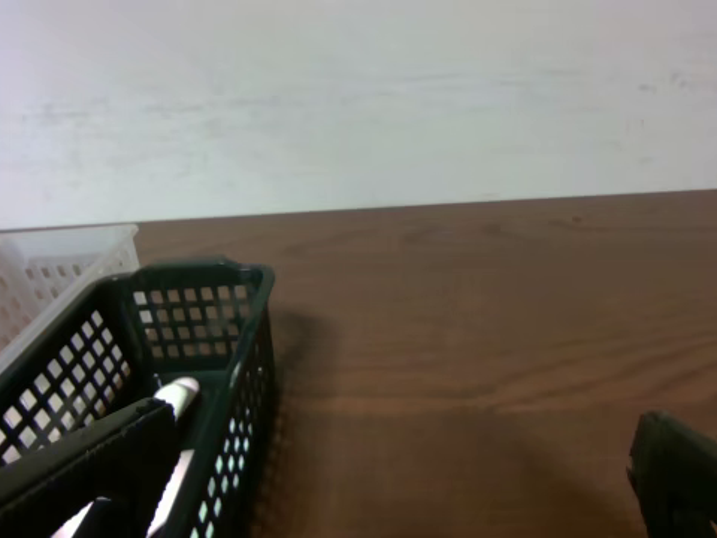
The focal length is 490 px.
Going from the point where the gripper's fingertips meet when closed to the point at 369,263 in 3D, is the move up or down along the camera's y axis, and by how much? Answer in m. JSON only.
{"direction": "up", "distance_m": 0.040}

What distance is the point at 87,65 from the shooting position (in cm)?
55.6

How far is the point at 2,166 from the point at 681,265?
30.58 inches

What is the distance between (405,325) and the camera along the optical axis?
1.324 feet

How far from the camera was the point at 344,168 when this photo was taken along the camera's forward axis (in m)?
0.594

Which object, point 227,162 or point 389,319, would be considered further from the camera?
point 227,162

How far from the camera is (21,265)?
42.1 cm

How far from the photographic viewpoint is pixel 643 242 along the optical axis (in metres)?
0.474

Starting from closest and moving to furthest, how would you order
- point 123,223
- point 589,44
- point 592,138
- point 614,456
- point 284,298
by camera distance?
1. point 614,456
2. point 284,298
3. point 589,44
4. point 592,138
5. point 123,223

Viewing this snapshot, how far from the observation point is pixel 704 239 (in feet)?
1.530

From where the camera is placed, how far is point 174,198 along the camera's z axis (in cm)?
63.4

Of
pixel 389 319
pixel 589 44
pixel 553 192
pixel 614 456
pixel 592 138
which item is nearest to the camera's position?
pixel 614 456

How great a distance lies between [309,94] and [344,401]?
0.361 m

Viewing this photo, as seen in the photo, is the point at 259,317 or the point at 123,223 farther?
the point at 123,223

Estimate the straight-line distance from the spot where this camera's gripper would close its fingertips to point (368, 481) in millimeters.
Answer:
206

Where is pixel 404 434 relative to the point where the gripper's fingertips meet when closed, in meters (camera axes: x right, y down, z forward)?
(0.021, 0.070, 0.212)

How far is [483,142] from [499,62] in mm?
90

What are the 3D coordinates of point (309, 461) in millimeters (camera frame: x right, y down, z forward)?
(-29, 117, 298)

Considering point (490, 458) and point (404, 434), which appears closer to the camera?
point (490, 458)

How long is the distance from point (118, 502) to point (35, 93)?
637 mm

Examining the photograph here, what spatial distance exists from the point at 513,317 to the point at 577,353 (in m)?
0.061

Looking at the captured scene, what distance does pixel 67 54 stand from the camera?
0.552 metres

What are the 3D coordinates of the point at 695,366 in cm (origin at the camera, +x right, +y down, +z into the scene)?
(23.8, 6.9, 32.1)

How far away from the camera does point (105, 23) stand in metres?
0.532

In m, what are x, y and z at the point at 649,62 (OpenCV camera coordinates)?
(0.319, -0.227, 0.501)

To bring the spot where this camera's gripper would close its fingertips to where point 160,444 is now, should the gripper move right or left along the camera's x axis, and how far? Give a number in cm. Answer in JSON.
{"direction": "left", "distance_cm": 4.7}

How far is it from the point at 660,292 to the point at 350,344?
273 millimetres
